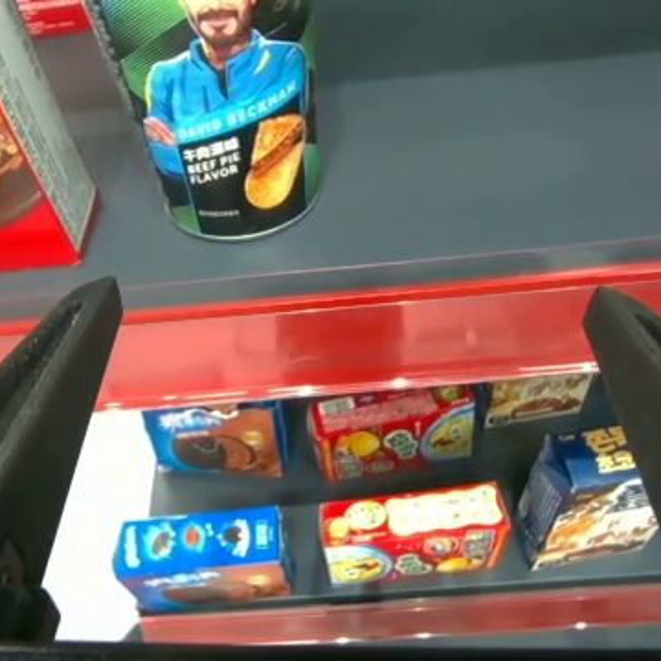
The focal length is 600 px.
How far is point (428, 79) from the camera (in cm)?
27.5
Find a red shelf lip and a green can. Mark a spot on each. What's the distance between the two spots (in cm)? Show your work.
Red shelf lip: at (502, 614), depth ~ 50.3 cm
Green can: at (213, 56), depth ~ 17.9 cm
Offset in the image plane ~ 37.3 cm
Depth offset = 50.3 - 17.9 = 32.4 cm
Total distance = sqrt(offset in the image plane**2 + depth offset**2) = sqrt(37.3**2 + 32.4**2) = 49.4 cm
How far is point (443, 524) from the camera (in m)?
0.461
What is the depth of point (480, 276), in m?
0.206
